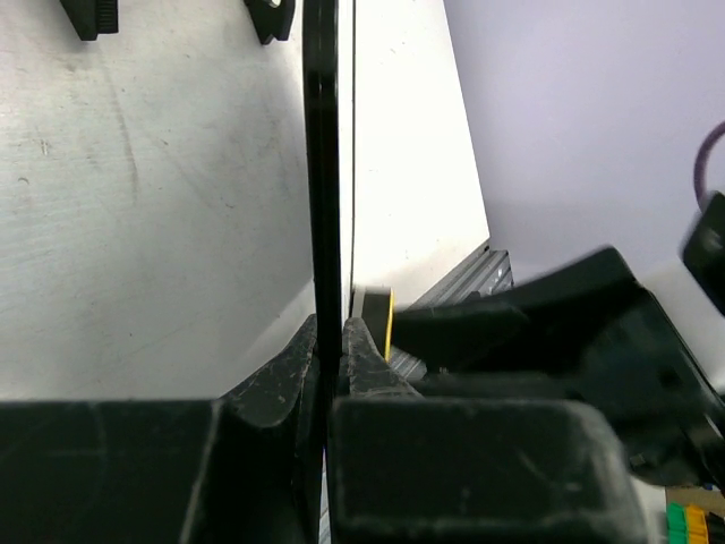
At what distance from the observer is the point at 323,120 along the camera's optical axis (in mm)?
80

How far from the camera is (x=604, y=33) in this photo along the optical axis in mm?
642

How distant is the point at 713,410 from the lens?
155 millimetres

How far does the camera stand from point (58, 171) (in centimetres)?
21.4

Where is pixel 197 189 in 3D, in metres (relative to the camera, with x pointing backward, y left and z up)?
(-0.281, 0.099, 0.055)

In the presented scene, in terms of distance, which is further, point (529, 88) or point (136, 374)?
point (529, 88)

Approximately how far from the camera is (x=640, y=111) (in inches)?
25.69

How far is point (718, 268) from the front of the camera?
0.599 feet

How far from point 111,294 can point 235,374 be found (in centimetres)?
9.7

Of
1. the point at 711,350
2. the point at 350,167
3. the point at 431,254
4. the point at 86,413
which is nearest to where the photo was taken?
the point at 86,413

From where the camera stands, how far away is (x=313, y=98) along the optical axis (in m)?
0.08

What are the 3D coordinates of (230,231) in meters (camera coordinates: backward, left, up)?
(-0.300, 0.083, 0.030)

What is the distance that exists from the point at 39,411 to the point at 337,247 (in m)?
0.07

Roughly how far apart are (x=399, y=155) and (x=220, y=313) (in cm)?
31.3

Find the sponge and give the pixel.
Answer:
(387,323)

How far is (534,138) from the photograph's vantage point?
28.90 inches

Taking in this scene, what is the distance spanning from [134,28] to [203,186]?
9.5 centimetres

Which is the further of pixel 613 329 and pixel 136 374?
pixel 136 374
